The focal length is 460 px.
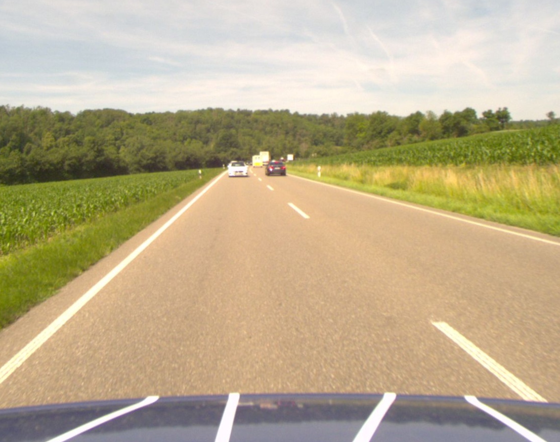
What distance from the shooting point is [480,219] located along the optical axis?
1185cm

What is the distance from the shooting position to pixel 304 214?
547 inches

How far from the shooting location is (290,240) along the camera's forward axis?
31.1 ft

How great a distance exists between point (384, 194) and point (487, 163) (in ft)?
18.9

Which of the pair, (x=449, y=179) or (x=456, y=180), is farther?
(x=456, y=180)

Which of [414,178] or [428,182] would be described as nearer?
[428,182]

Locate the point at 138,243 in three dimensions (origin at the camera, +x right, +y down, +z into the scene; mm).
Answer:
(-2972, 464, 9388)

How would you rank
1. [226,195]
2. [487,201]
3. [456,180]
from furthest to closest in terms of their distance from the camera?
[226,195], [456,180], [487,201]

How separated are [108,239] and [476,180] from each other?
14620 millimetres

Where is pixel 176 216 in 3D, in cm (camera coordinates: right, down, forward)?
(-318, -15, 1375)

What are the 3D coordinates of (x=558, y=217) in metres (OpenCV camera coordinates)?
(6.63, -0.16, 11.94)

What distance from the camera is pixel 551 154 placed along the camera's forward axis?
18.8 meters

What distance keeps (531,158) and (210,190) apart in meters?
14.6

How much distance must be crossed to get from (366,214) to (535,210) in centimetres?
441

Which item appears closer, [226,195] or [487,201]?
[487,201]

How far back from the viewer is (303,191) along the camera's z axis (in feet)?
75.6

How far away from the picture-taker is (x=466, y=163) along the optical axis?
23377 mm

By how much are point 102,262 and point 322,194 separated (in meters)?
14.3

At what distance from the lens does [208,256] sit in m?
8.11

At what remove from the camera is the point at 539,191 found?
13.8 meters

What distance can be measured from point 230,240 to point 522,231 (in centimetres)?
607

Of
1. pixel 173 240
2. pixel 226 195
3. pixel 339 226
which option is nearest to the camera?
pixel 173 240

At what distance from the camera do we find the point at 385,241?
31.0 feet
